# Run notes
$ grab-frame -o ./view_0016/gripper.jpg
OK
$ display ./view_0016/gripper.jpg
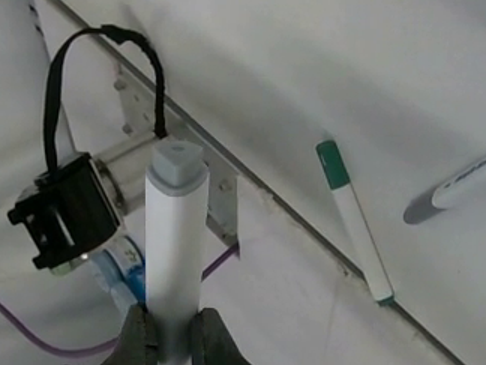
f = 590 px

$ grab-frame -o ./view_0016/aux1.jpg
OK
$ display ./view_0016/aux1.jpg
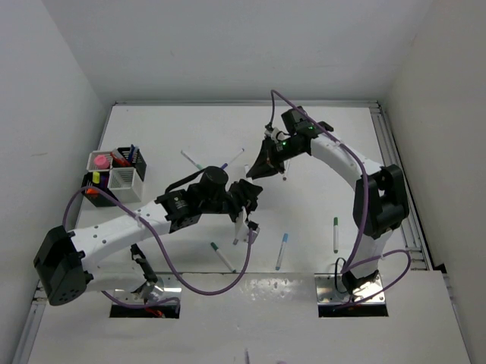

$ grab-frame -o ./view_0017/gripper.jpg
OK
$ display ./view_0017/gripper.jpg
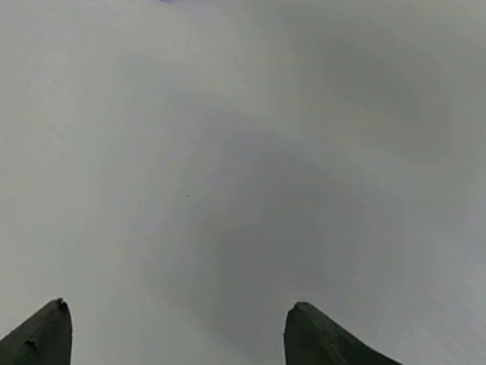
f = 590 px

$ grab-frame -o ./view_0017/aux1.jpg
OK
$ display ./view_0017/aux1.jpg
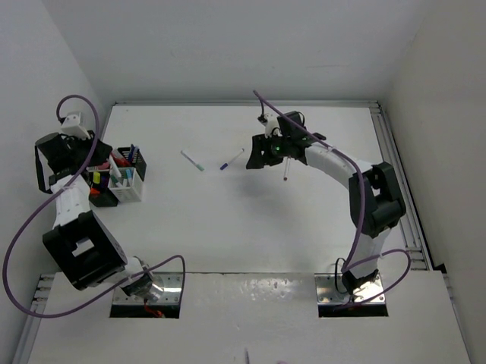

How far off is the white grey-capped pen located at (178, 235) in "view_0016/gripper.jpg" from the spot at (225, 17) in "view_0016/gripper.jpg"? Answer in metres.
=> 0.323
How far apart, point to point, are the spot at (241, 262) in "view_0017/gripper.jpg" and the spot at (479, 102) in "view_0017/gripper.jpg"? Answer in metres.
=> 0.113
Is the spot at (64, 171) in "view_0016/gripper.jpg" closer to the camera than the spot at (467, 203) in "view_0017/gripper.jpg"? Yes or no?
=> no
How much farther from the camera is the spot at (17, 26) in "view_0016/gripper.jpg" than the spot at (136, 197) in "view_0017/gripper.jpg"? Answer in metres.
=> 0.517
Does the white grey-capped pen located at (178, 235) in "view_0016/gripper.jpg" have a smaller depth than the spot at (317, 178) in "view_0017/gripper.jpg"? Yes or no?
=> yes
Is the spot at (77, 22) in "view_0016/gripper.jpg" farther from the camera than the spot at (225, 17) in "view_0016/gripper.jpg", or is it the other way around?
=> spot at (77, 22) in "view_0016/gripper.jpg"
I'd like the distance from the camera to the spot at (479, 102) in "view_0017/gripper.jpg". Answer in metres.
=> 0.224
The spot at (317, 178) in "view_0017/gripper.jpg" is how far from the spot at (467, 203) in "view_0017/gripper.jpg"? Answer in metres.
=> 0.057
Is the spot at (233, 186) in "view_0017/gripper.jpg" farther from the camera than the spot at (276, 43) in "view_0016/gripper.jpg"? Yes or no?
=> no
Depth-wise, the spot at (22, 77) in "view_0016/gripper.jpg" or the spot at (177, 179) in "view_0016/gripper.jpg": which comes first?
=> spot at (177, 179) in "view_0016/gripper.jpg"
